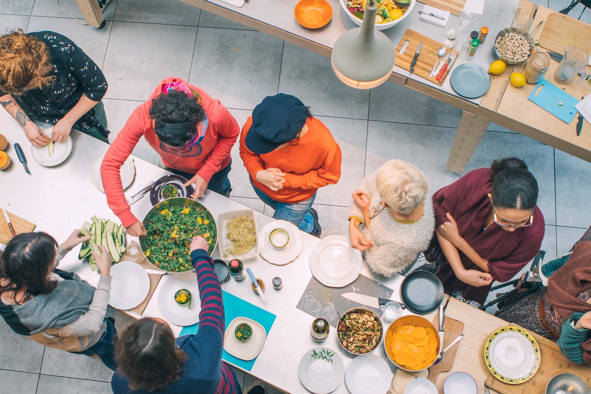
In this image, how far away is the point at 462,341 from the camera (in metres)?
2.62

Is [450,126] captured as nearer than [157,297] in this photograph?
No

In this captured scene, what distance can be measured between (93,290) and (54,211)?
1.98 feet

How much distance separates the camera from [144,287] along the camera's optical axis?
263 centimetres

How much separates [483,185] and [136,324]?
5.99ft

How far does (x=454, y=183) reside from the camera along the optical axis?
279 centimetres

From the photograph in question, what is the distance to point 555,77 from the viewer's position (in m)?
3.23

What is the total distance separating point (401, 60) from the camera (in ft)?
10.8

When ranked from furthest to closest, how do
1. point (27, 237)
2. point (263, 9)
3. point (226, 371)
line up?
point (263, 9), point (226, 371), point (27, 237)

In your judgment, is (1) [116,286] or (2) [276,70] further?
(2) [276,70]

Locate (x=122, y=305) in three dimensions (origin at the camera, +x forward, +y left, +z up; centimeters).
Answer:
(260, 93, -58)

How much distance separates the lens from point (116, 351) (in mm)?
1993

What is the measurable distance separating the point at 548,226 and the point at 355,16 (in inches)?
86.3

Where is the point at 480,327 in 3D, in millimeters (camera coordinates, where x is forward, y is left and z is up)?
(2656, -985, -699)

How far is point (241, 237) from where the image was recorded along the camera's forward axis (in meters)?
2.73

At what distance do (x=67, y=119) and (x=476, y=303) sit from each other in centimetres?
275

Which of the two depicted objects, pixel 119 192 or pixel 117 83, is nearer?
pixel 119 192

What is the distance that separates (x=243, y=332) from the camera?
254 centimetres

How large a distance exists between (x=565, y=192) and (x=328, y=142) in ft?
7.62

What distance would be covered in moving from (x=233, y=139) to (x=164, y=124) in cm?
64

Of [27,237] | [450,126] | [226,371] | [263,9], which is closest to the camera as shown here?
[27,237]

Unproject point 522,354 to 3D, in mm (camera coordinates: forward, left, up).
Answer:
(2583, -1173, -815)

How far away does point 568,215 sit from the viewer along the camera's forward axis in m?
3.89
